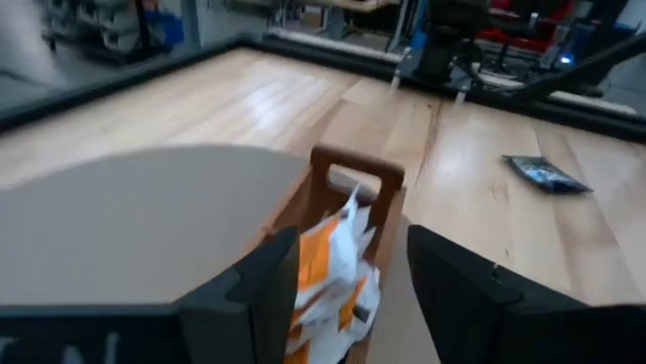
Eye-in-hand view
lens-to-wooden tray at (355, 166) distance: 24 centimetres
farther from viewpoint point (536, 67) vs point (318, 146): Point (536, 67)
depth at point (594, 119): 49 centimetres
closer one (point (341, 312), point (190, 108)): Point (341, 312)
